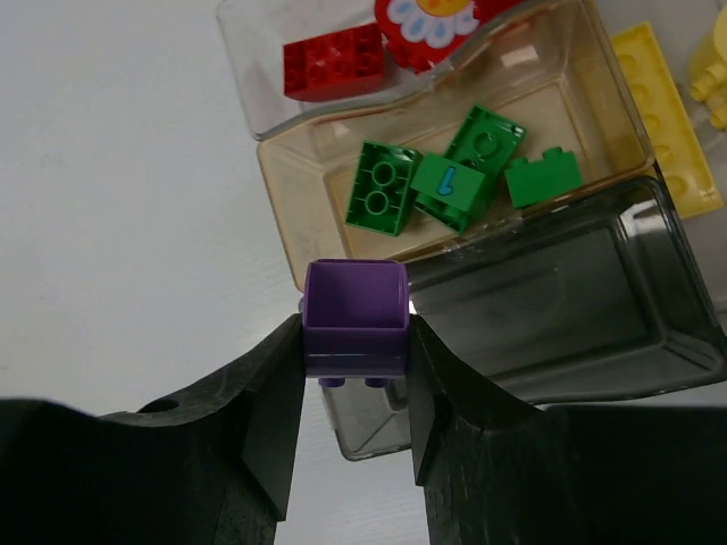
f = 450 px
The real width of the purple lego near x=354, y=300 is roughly 1.3in.
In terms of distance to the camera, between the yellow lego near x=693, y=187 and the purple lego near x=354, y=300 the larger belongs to the yellow lego.
